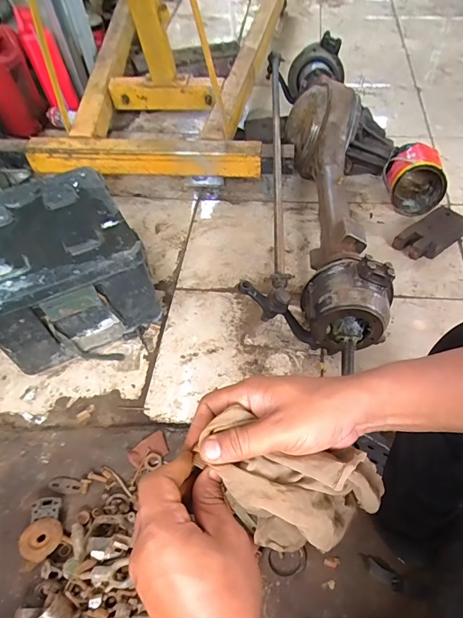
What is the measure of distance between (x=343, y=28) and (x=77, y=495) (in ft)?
7.295

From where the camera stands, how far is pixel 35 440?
0.775 meters

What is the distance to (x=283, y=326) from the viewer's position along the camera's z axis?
0.948m

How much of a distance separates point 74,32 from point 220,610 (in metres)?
1.733

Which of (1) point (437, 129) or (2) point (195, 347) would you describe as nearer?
(2) point (195, 347)

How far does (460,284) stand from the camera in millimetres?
958

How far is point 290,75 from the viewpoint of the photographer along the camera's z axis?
1425 mm

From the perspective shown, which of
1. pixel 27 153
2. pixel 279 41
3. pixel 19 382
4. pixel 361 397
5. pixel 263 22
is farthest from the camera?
pixel 279 41

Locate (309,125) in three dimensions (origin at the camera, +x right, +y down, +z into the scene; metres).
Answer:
(0.225, -0.490, 1.160)

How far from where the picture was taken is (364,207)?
1207 mm

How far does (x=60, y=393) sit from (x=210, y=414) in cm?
70.4

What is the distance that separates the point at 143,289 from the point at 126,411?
27.9 cm

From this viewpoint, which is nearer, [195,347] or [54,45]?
[195,347]

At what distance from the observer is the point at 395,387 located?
260 mm

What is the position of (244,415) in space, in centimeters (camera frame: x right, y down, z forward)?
(1.0, 8.0, 26.8)

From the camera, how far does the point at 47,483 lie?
2.368 ft

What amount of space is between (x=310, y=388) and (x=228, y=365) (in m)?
0.627

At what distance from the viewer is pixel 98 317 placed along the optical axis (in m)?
0.926

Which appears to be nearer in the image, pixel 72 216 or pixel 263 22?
pixel 72 216

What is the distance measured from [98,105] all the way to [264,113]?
0.543 metres

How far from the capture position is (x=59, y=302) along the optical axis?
32.71 inches

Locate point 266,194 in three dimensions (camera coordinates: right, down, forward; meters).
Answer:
(0.115, -0.336, 1.265)

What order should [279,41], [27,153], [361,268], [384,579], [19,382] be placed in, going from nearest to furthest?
[384,579], [361,268], [19,382], [27,153], [279,41]
